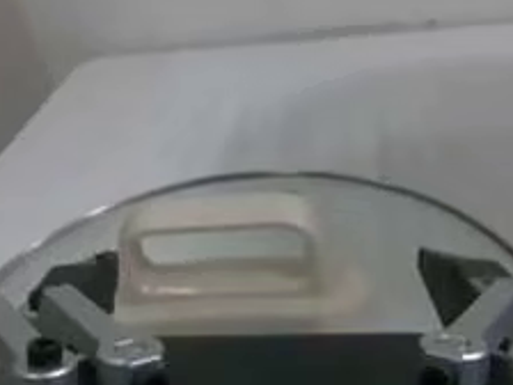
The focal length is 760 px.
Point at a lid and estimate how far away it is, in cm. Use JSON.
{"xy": [237, 255], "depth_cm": 31.3}
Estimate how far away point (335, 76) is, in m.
0.60
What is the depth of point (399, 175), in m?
0.45
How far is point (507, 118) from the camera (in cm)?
50.1
